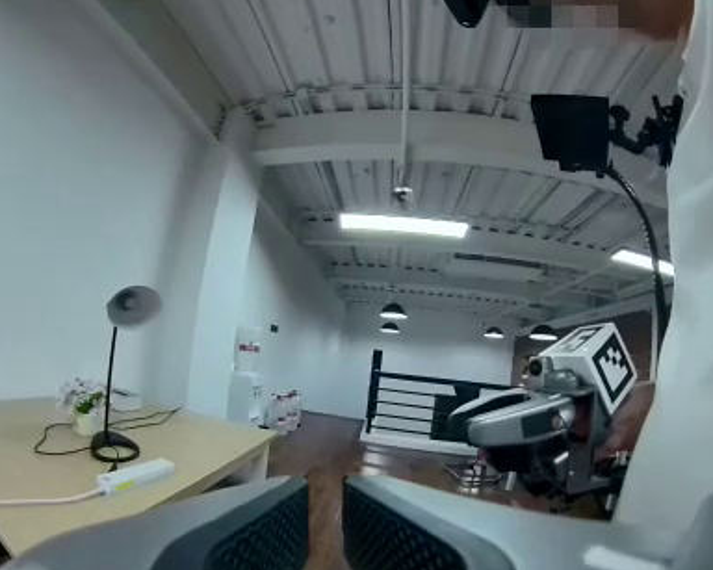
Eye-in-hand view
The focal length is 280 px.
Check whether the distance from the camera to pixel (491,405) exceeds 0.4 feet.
Yes.

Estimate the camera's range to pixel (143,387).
4.3 feet.

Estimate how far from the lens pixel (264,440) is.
2.9 feet.

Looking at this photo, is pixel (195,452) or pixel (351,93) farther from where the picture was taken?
Pixel (351,93).

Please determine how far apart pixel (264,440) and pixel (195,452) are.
0.9 feet.

